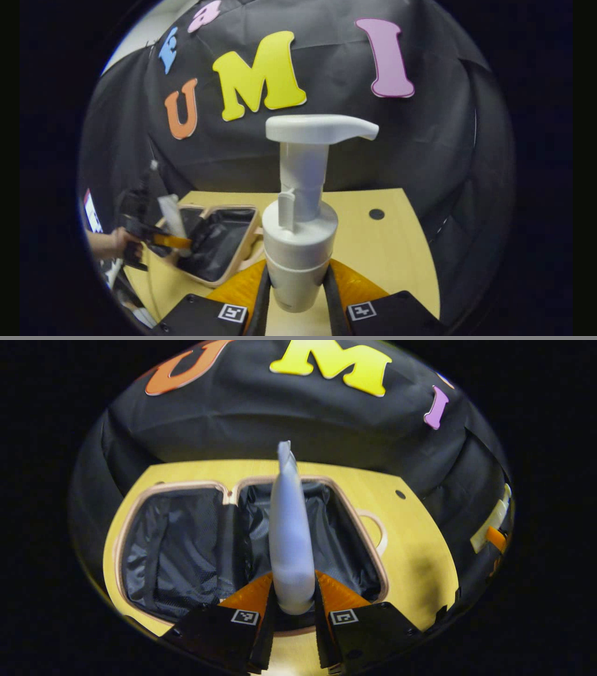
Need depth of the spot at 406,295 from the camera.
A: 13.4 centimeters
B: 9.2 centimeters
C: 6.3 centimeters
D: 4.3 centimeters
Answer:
C: 6.3 centimeters
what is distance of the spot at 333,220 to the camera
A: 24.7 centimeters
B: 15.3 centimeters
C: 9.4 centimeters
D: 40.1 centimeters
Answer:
C: 9.4 centimeters
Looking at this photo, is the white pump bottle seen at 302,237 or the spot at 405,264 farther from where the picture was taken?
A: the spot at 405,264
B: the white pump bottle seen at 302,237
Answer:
A: the spot at 405,264
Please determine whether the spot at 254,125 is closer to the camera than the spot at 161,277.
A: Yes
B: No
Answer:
B: No
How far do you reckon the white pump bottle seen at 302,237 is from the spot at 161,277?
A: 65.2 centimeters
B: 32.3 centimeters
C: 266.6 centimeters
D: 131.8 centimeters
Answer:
A: 65.2 centimeters
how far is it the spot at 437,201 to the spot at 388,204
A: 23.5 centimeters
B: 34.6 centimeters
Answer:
B: 34.6 centimeters
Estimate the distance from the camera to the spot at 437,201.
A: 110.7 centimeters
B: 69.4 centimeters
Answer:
B: 69.4 centimeters
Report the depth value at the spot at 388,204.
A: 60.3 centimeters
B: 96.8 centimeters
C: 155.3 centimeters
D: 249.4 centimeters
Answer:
A: 60.3 centimeters
